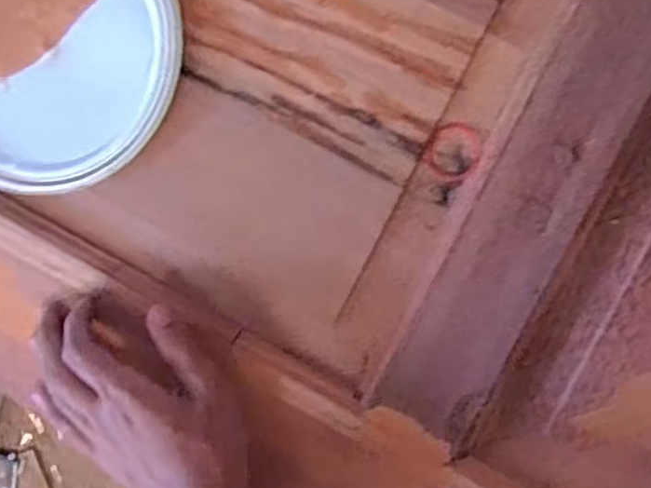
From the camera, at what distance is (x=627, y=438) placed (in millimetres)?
380

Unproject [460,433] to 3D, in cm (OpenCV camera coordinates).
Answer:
(7.9, 11.0, 39.2)

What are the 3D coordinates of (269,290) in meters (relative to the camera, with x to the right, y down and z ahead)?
(-0.034, 0.028, 0.412)

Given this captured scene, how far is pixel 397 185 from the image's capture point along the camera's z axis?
0.396 meters

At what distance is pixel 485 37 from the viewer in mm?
391

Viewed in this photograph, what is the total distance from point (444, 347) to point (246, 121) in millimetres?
180

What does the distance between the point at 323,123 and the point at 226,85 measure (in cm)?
6.5

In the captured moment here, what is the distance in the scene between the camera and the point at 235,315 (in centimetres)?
42.4

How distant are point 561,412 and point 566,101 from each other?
0.578 ft

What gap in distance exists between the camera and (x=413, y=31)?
395mm

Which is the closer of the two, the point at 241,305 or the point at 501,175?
the point at 501,175

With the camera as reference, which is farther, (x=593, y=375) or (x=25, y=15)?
(x=25, y=15)

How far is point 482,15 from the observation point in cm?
38.8

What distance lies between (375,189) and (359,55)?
81 millimetres

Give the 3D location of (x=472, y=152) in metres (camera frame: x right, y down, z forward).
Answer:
(0.087, -0.054, 0.395)

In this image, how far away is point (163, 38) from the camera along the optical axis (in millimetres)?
411

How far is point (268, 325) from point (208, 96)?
0.480 feet

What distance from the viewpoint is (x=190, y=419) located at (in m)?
0.373

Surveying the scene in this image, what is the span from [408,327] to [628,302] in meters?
0.122

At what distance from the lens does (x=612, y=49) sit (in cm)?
37.1

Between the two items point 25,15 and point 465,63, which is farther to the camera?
point 25,15
